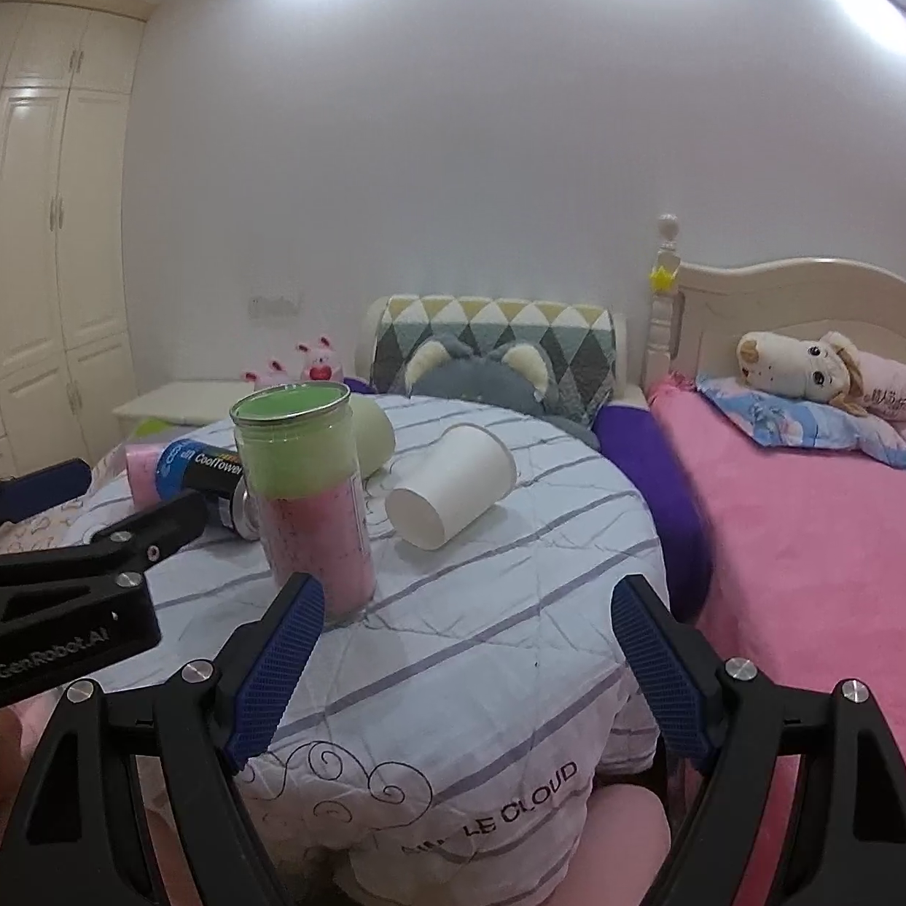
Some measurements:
Considering the location of the white paper cup at [453, 485], what displacement along the camera's left/right, up/down and forward/back would the tumbler at [310, 512] need to reach it?
A: 7.1 cm right, 1.0 cm up and 8.5 cm forward B: 7.1 cm left, 1.0 cm up and 8.5 cm forward
A
Is the white paper cup at [453, 485] narrow enough relative to a 2.6 cm gripper opening?
A: No B: Yes
A
